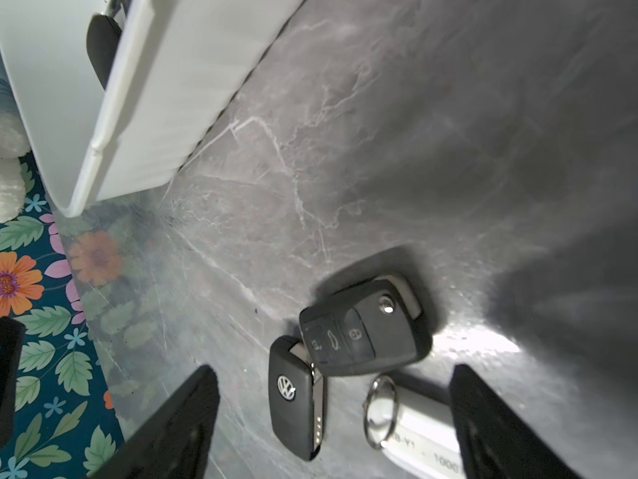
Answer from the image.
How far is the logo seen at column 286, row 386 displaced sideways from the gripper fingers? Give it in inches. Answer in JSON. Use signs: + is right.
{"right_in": -0.8}
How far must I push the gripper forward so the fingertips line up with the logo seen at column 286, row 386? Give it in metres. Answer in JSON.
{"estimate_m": 0.042}
